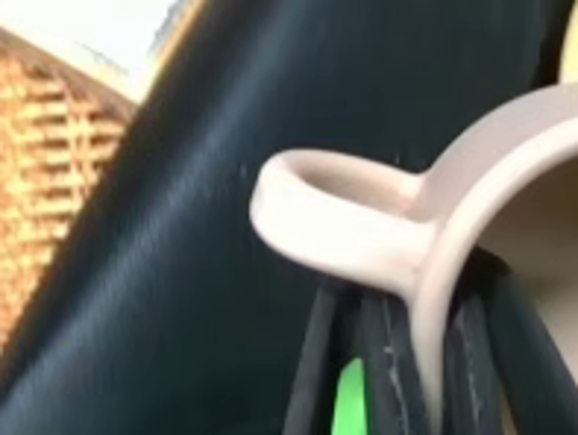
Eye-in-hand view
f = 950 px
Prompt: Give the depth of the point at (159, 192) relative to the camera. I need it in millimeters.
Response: Depth: 174 mm.

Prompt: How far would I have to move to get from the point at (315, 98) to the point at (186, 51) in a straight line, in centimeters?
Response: They're about 3 cm apart.

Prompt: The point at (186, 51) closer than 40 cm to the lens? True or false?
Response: True.

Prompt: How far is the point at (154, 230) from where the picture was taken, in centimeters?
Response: I'd estimate 17 cm.

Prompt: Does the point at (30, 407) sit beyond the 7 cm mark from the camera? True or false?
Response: True.

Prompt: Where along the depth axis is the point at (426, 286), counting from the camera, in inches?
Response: Roughly 4 in from the viewpoint.

